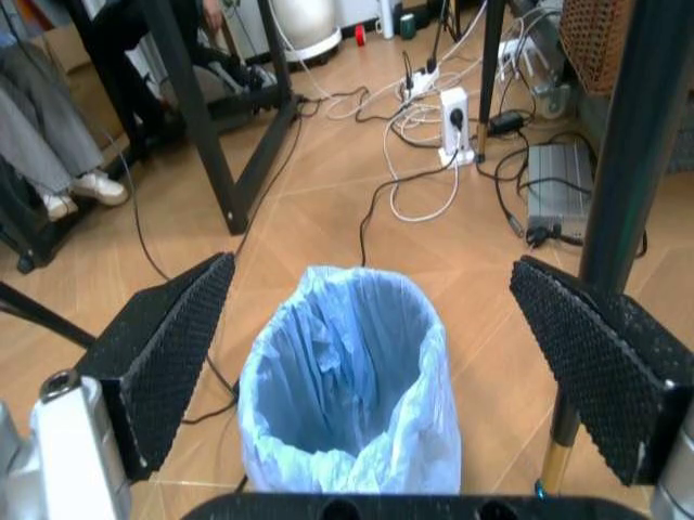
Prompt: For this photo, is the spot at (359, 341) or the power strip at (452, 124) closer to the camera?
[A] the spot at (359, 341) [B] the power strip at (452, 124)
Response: [A] the spot at (359, 341)

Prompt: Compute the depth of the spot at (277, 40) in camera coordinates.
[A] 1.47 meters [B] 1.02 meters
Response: [A] 1.47 meters

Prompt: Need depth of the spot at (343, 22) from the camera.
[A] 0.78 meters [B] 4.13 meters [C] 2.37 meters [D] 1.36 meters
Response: [C] 2.37 meters

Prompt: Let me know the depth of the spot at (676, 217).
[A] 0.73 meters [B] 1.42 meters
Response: [A] 0.73 meters

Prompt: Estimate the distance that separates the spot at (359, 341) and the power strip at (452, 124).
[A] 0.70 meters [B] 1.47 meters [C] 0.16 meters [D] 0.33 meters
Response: [A] 0.70 meters

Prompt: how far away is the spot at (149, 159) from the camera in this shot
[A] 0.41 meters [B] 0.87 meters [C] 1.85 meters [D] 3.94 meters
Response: [C] 1.85 meters

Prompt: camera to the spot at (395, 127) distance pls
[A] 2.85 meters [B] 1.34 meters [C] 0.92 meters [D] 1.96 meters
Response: [B] 1.34 meters

